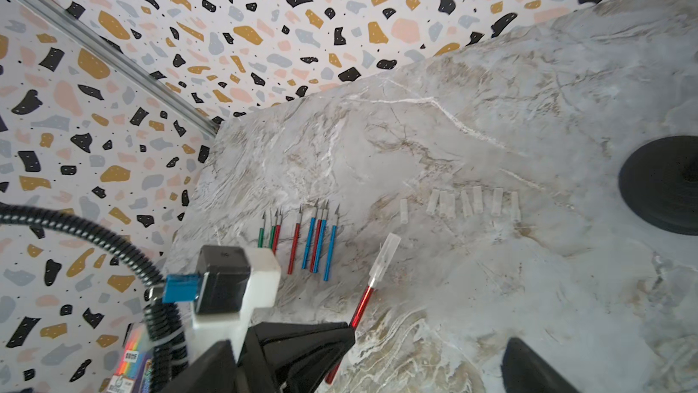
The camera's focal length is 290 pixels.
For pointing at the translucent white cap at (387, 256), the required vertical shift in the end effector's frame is down.
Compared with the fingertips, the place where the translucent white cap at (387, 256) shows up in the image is higher.
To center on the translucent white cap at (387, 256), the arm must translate right.
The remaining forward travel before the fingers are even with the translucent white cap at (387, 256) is 14.9 cm.
